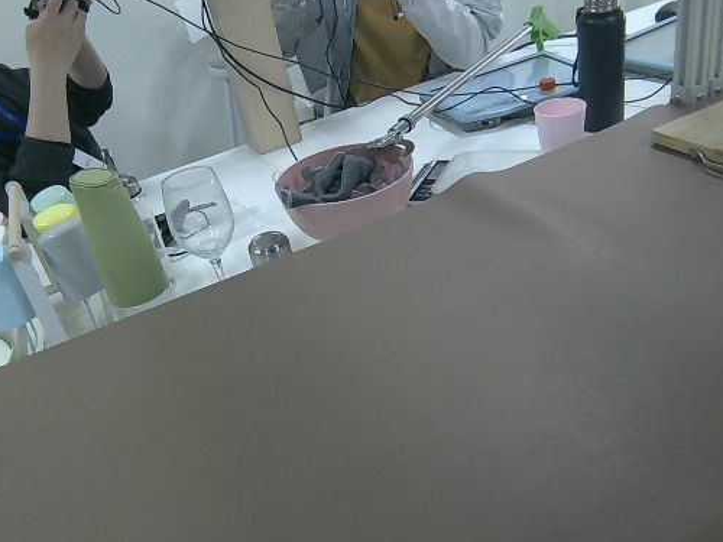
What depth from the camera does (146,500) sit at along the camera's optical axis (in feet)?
1.581

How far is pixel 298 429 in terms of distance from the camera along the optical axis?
1.691 feet

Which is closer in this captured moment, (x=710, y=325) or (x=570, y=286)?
(x=710, y=325)

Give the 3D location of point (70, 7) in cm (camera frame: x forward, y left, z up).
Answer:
(121.8, 53.5, 48.3)

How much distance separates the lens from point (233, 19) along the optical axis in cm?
120.1

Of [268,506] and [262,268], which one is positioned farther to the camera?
[262,268]

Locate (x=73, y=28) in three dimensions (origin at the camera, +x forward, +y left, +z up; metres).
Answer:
(1.227, 0.533, 0.449)

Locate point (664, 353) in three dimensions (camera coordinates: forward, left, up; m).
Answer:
(0.518, -0.230, -0.063)

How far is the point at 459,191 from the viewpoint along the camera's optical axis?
0.792 meters

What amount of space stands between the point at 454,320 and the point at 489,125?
0.704 metres

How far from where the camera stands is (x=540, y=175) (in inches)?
31.52

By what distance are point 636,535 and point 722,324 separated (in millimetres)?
215

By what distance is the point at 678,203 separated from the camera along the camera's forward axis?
2.279 feet

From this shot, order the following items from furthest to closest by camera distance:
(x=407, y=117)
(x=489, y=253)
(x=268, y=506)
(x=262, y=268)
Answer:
(x=407, y=117) → (x=262, y=268) → (x=489, y=253) → (x=268, y=506)

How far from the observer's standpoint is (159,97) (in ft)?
8.007

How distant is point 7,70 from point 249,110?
0.554 m

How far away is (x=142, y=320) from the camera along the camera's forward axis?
68.8 cm

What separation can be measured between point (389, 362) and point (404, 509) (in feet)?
0.487

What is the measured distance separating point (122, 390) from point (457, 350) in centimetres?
29.9

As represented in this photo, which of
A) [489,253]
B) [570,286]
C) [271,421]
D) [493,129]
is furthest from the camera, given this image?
[493,129]

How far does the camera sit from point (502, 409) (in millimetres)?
498

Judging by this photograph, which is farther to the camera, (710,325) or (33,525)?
(710,325)

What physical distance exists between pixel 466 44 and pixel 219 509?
1231 mm
